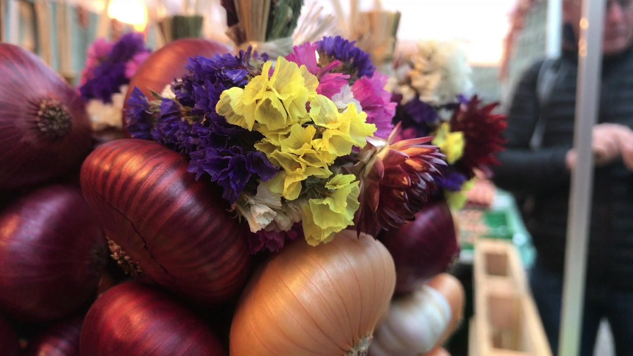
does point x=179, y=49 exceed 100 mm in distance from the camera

Yes.

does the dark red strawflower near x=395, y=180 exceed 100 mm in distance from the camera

Yes.

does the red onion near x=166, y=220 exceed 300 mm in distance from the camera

No.

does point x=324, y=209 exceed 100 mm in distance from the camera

Yes.

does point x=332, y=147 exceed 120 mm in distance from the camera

Yes.

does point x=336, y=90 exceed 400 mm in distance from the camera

No.

